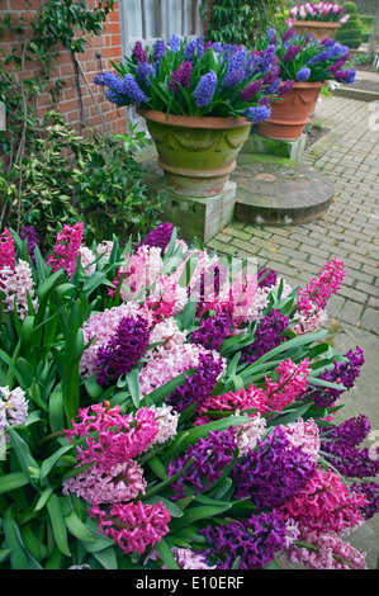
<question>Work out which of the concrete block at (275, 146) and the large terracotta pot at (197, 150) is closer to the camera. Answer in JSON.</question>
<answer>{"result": "large terracotta pot"}</answer>
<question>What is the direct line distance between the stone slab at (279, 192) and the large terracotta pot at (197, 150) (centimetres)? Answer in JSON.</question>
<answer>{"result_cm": 69.6}</answer>
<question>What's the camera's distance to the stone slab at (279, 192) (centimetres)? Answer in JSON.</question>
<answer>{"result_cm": 263.0}</answer>
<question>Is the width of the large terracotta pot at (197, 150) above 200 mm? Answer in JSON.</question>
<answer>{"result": true}</answer>
